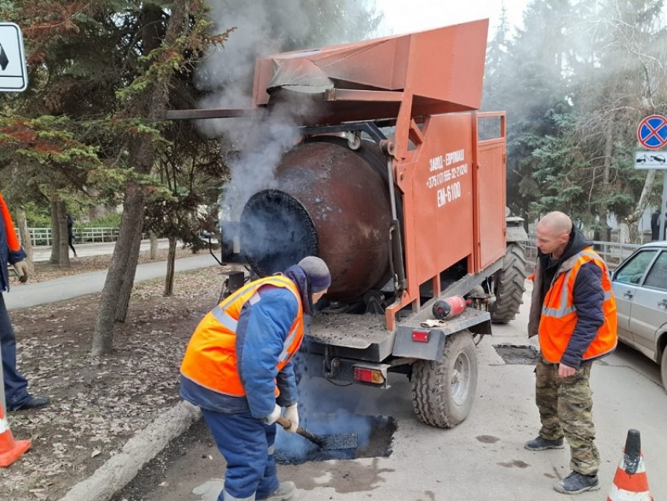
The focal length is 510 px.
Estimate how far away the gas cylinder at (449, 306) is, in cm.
427.7
